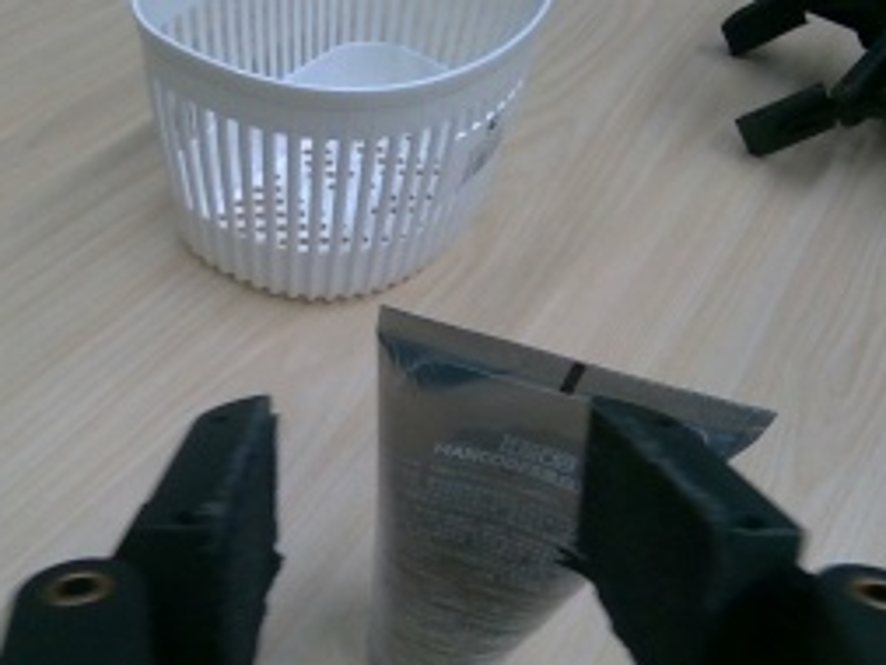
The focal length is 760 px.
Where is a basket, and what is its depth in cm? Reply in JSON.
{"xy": [334, 159], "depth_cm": 24.2}
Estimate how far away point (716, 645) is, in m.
0.073
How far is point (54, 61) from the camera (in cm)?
38.3
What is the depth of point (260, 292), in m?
0.309
